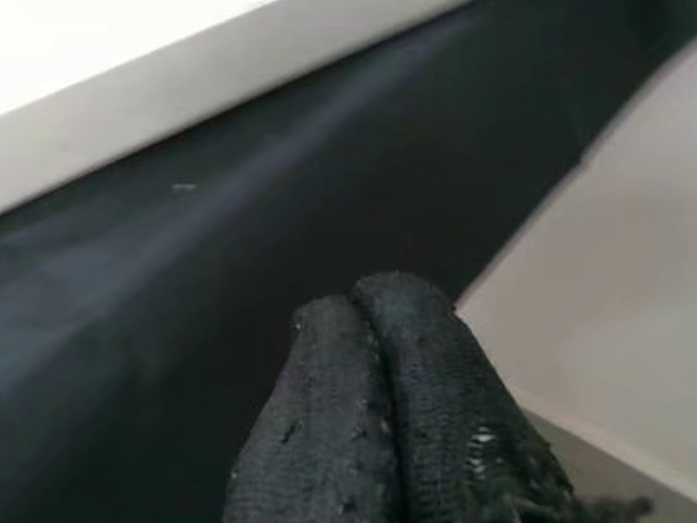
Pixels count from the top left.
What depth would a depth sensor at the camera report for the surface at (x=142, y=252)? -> ~7.2 inches.
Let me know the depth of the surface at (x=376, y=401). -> ~2.7 inches.
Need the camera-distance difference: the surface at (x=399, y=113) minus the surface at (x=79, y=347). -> ~2.7 inches.
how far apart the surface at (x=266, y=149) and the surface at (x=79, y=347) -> ~3.3 inches.
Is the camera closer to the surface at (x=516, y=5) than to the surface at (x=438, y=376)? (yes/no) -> No.
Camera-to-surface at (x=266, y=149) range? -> ~8.2 inches.
